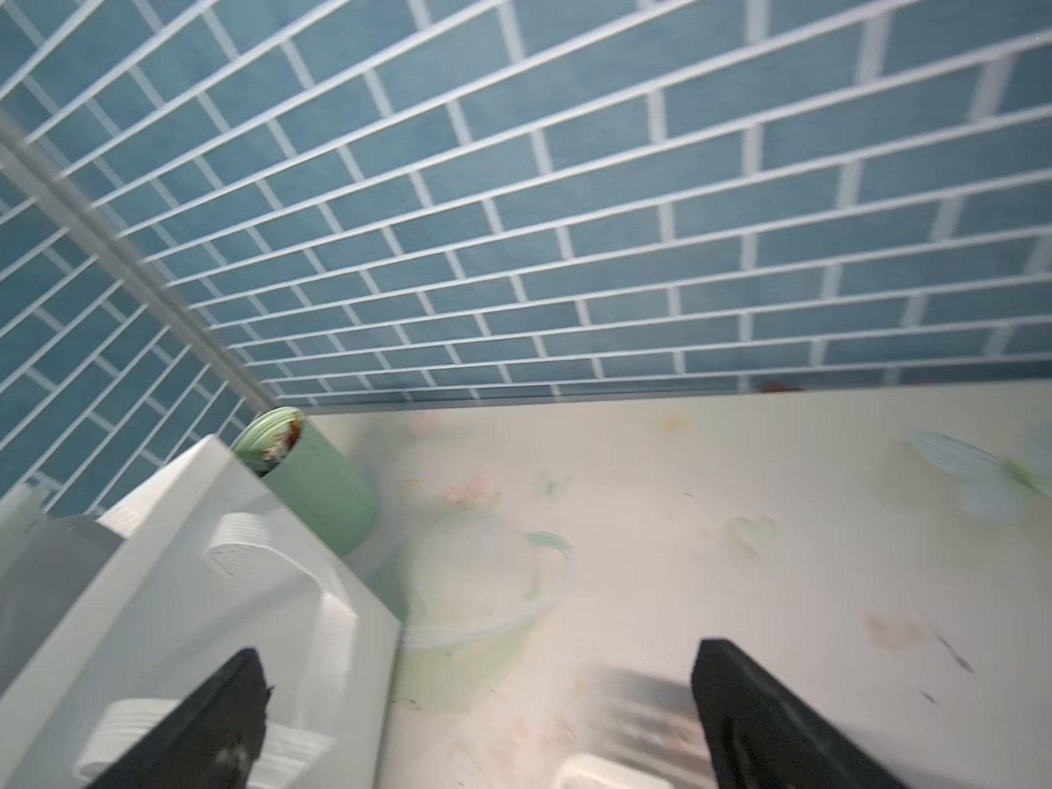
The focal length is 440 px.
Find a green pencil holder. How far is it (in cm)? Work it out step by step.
Pixel: (314, 480)
Edges: (255, 420), (368, 533)
Apparent size = sqrt((368 - 255)^2 + (533 - 420)^2) = 160 px
Real size: about 18.9 cm
Distance from the camera = focal length * real size / apparent size = 440 * 18.9 / 160 = 52.0 cm
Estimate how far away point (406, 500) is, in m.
0.58
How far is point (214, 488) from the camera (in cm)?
30.0
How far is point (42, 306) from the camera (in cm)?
59.2
